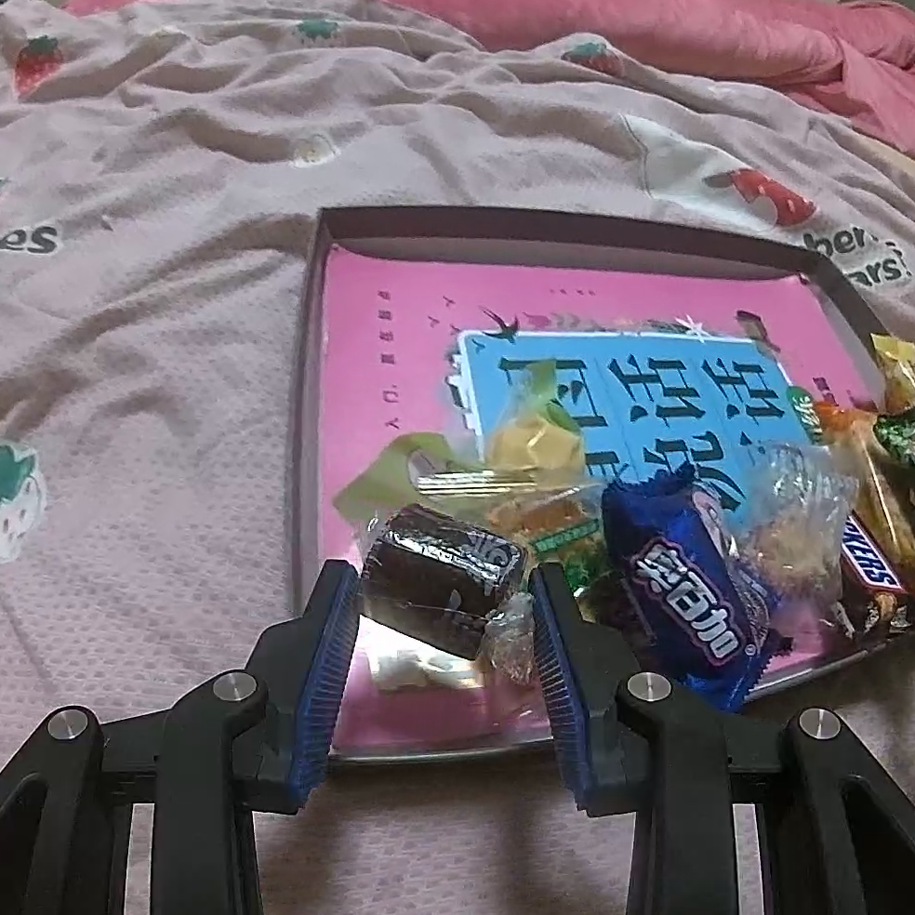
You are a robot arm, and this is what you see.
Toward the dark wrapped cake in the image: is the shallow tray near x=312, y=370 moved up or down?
Down.

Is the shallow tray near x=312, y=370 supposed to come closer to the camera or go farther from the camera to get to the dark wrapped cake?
Closer.

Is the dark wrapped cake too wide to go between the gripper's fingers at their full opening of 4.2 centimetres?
No.

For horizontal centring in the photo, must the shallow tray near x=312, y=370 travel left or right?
Right.

